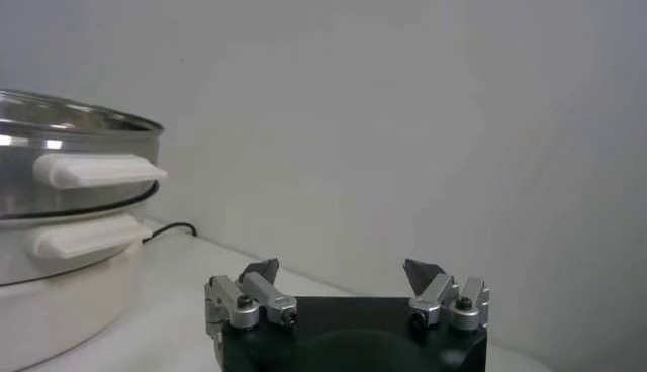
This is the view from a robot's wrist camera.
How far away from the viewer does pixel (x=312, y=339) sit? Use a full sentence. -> The distance between the camera and pixel (x=312, y=339) comes out to 13.4 cm.
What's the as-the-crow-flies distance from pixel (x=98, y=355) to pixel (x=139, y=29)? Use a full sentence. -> Measured in 3D, the distance from pixel (x=98, y=355) to pixel (x=139, y=29) is 59.3 cm.
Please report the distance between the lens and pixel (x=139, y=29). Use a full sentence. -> Looking through the camera, pixel (x=139, y=29) is about 64.7 cm away.
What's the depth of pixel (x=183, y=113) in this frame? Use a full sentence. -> The distance between the lens and pixel (x=183, y=113) is 63.4 cm.
